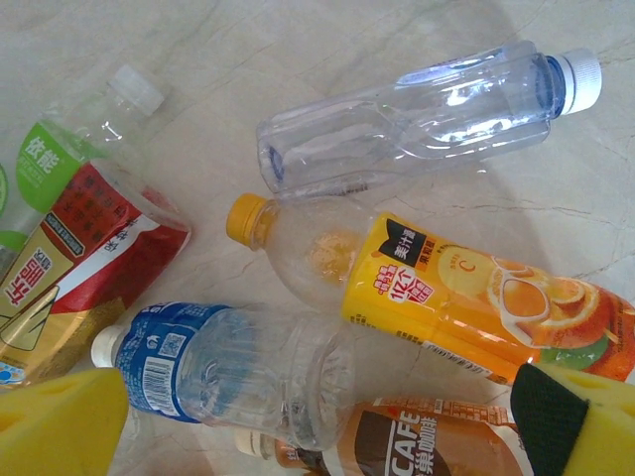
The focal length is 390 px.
How much do I need to move up or down, in my own frame, to center the gripper on the white cap at (129, 81) (mm)? A rough figure will do. Just the number. Count down as positive.
-53

Estimate the sideways and vertical offset of the bottle at (483, 104) from the gripper's line of sight. Use mm. A rough figure will do. Just the number. Count left and down as positive.
-88, -46

Give me the side offset to the white cap at (129, 81), measured from the fingertips. Use mm. A rough figure will do. Just the number. Positive means left.
+121

Along the gripper's forward direction, how far do the fingertips have left to the bottle at (483, 104) (mm)? A rough figure will do. Just the number.
147

